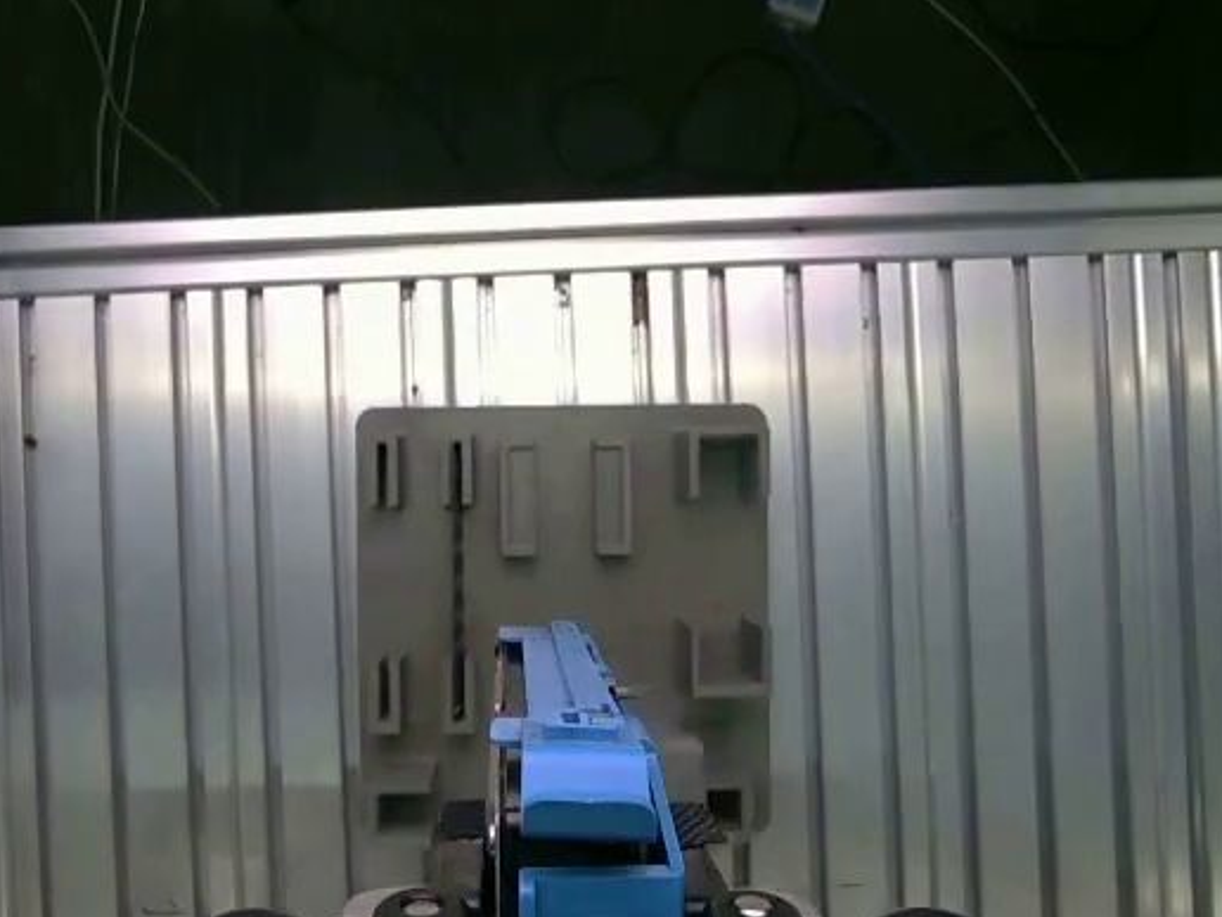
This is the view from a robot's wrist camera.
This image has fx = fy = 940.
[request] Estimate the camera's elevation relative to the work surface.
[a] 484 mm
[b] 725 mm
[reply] [a] 484 mm
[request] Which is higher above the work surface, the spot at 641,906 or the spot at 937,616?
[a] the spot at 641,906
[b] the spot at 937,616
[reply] [a] the spot at 641,906
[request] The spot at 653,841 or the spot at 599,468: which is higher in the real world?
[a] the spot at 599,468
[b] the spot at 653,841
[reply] [b] the spot at 653,841
